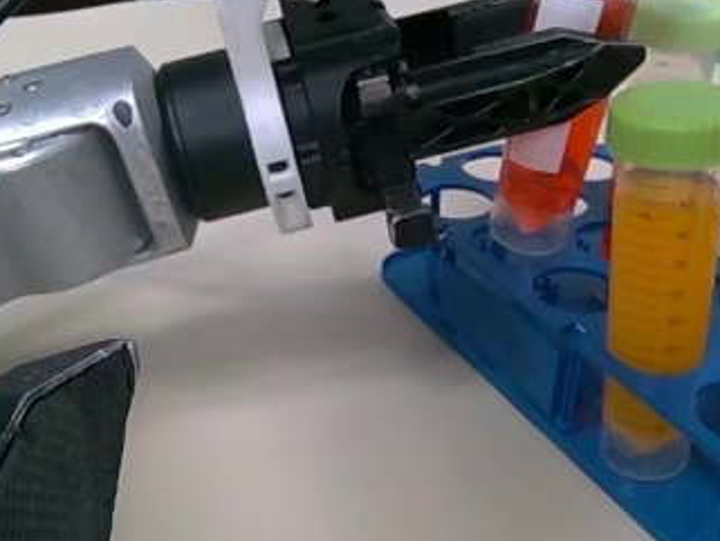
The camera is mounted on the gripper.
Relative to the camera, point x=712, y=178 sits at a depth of 23.1 cm.
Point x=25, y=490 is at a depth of 6.9 cm.
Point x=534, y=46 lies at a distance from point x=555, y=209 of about 7.0 cm.
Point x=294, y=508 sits 25.6 cm from the camera.
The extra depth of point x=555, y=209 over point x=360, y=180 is 5.3 cm.
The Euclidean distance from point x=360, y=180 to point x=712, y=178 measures 9.5 cm.
